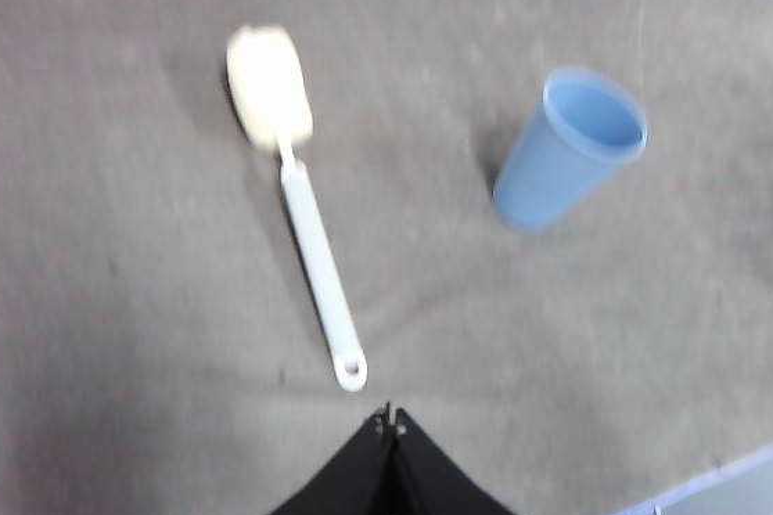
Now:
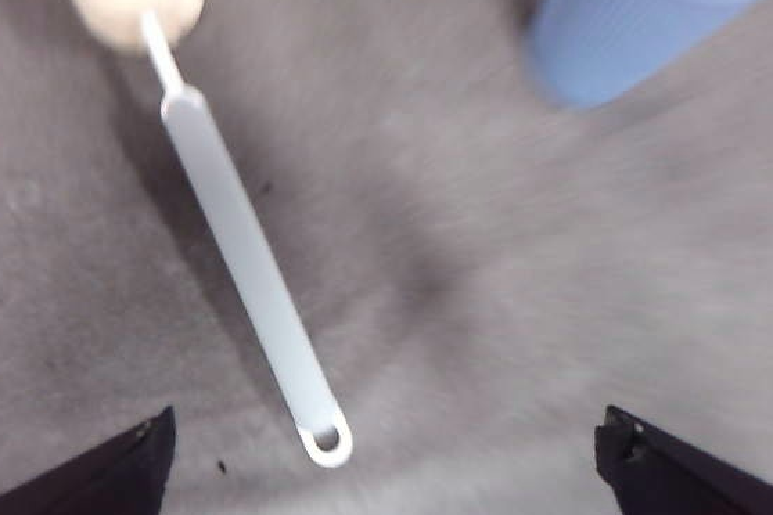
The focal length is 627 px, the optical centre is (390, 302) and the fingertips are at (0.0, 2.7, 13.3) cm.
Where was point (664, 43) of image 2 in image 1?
[573, 185]
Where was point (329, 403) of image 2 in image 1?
[356, 348]
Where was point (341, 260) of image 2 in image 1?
[370, 278]
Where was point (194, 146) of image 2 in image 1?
[298, 197]
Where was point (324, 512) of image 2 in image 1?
[345, 411]
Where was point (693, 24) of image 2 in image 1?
[589, 174]
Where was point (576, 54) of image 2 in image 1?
[524, 191]
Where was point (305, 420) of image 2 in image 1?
[340, 352]
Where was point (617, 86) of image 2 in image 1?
[546, 215]
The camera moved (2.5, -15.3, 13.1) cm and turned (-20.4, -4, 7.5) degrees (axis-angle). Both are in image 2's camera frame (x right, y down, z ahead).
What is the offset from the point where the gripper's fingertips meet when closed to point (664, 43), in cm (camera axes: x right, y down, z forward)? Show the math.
Match in image 1: (573, 185)
Lens distortion: small
Without the rotation = (573, 185) rotated by (20.4, 4, -7.5) degrees = (618, -113)
Shift in y = -113 - 43 = -156 px
Pixels from centre = -113 - 302 = -415 px
Depth = (focal length * move down - pixels from centre * move ahead) / shift = (627 * (-15.3) - (-415) * 13.1) / (-156) = (-9593.1 - (-5436.5)) / (-156) = -4156.6 / (-156) = 26.6 cm
Right of the camera: about 11.5 cm
Down from the camera: about -10.9 cm
Offset = (right, down, depth) - fingertips = (11.5, -10.9, 26.6) - (0.0, 2.7, 13.3) = (11.5, -13.6, 13.3) cm
If I closed now, would that point be between the fingertips? no
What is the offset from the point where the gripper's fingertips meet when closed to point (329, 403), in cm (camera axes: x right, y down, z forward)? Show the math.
Match in image 1: (356, 348)
Lens distortion: small
Without the rotation = (356, 348) rotated by (20.4, 4, -7.5) degrees = (391, 122)
Shift in y = 122 - 403 = -281 px
Pixels from centre = 122 - 302 = -180 px
Depth = (focal length * move down - pixels from centre * move ahead) / shift = (627 * (-15.3) - (-180) * 13.1) / (-281) = (-9593.1 - (-2358)) / (-281) = -7235.1 / (-281) = 25.7 cm
Right of the camera = (x - centre x) * depth / focal length = (329 - 390) * 25.7 / 627 = -2.5 cm
Down from the camera = (y - centre y) * depth / focal length = (403 - 302) * 25.7 / 627 = 4.1 cm
Offset = (right, down, depth) - fingertips = (-2.5, 4.1, 25.7) - (0.0, 2.7, 13.3) = (-2.5, 1.4, 12.4) cm
If I closed now, would that point be between the fingertips? no
